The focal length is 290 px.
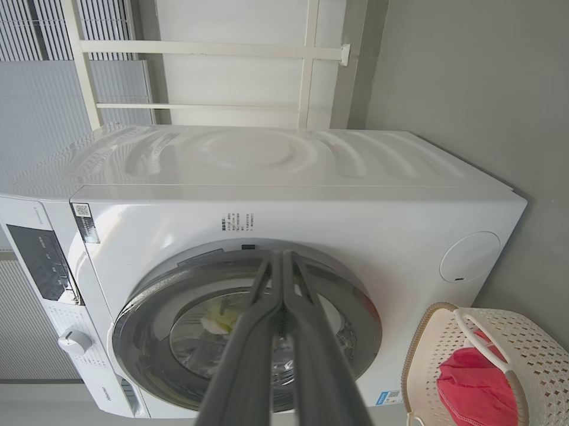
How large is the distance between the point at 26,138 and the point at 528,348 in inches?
61.72

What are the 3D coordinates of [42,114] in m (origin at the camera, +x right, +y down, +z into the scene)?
(-0.925, -0.378, 1.041)

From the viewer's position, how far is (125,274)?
412 mm

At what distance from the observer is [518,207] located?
43.8 centimetres

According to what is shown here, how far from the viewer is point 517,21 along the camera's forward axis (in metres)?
0.468

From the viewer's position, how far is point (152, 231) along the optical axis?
0.386 m

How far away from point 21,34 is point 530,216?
1508mm

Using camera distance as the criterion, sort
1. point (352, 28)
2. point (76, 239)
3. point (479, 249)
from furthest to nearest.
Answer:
point (352, 28), point (479, 249), point (76, 239)

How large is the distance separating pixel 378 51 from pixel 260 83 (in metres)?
0.428

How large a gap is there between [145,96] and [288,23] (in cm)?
58.2

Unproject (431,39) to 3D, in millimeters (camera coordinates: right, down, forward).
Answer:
(358, -423, 704)

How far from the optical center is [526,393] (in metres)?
0.299

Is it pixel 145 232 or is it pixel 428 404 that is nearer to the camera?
pixel 145 232

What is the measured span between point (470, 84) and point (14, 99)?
1458 mm

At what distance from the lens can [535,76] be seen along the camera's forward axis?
444 mm

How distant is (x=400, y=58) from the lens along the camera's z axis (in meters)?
0.850

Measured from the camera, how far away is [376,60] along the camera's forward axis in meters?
0.980

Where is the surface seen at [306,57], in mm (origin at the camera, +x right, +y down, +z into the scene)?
(76, -553, 1028)

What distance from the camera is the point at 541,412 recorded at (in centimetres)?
30.0

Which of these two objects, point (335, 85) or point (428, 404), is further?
point (335, 85)

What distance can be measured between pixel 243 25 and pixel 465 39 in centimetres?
71.4

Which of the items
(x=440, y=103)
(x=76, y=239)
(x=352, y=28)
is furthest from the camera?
(x=352, y=28)

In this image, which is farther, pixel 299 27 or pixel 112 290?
pixel 299 27
